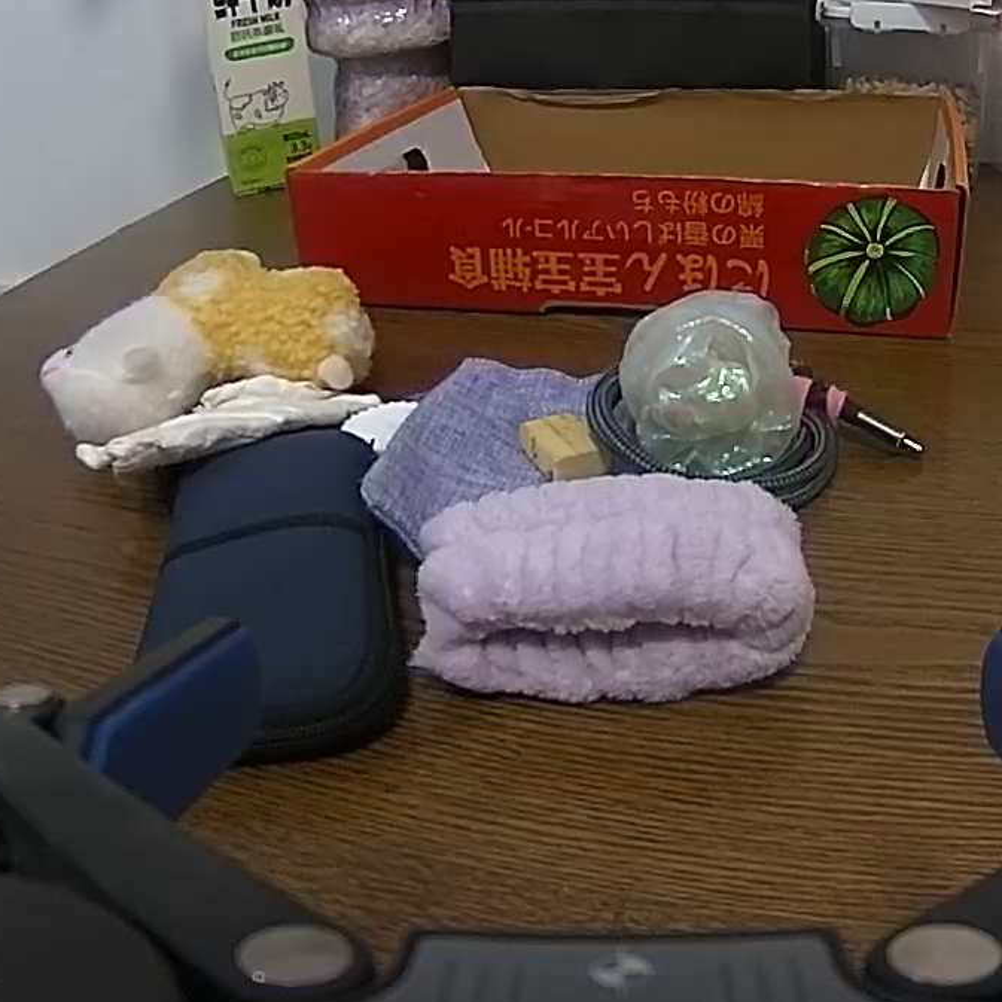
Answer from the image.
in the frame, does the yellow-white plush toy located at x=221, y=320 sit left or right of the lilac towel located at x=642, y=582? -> left
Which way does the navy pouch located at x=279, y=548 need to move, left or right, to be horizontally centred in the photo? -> right
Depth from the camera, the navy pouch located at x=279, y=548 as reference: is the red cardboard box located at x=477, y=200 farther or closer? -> farther
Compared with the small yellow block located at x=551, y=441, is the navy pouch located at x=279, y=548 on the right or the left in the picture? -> left
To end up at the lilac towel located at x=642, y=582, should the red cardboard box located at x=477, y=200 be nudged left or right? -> right
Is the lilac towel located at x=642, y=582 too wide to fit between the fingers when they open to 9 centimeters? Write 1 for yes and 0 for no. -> 0
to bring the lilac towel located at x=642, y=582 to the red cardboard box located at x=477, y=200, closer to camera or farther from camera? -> farther
